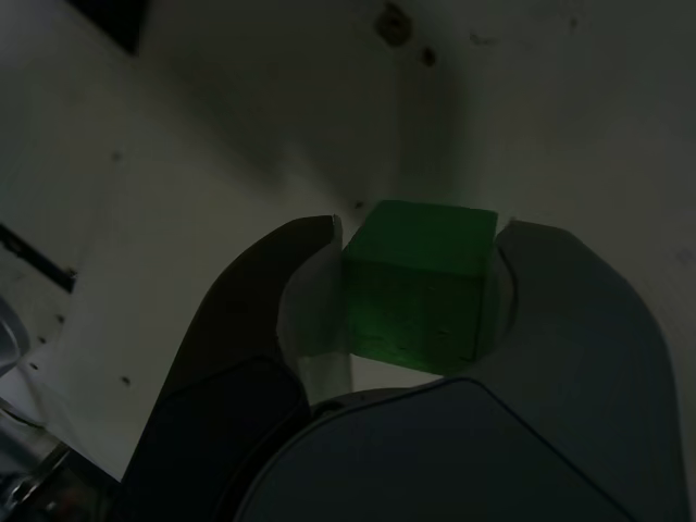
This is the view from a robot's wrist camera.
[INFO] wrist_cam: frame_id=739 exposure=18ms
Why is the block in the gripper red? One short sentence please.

It isn't red, the block is green.

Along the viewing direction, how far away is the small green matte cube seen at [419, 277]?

0.106 metres

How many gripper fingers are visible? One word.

Two

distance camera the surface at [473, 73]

0.130 metres

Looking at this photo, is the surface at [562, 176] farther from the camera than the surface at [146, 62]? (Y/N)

N

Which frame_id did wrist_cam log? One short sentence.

The logged frame_id is 739.

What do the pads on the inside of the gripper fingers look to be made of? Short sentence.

They look like a translucent soft plastic or silicone.

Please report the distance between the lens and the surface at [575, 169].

0.135 metres

